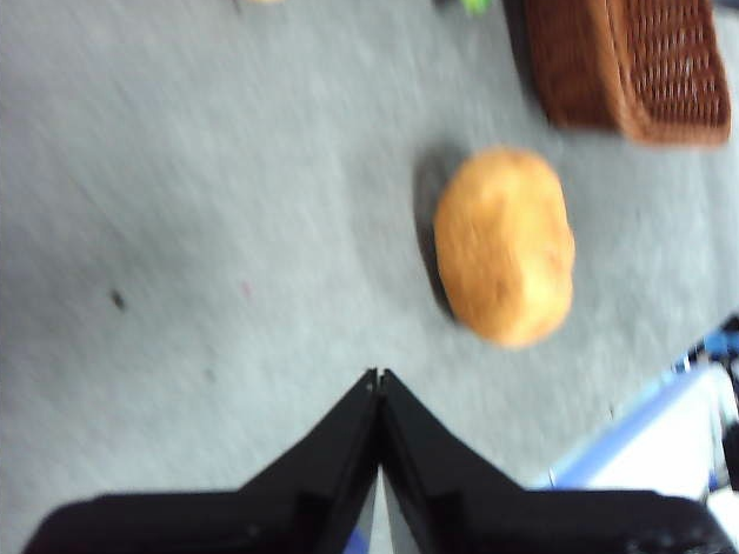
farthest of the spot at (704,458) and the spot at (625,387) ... spot at (704,458)
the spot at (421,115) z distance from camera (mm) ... 265
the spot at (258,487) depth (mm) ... 78
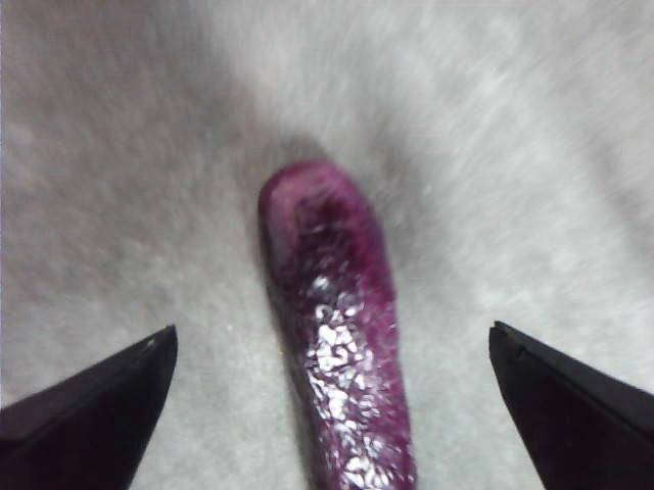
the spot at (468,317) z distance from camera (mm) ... 190
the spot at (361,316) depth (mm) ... 157
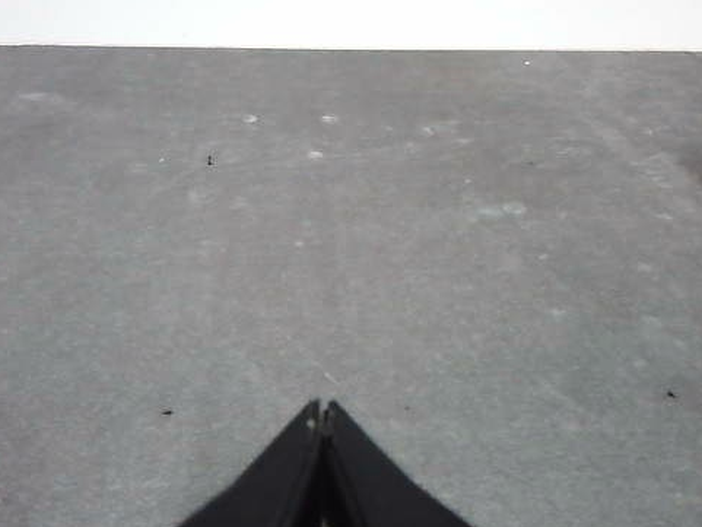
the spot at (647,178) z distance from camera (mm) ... 479
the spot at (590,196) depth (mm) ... 451
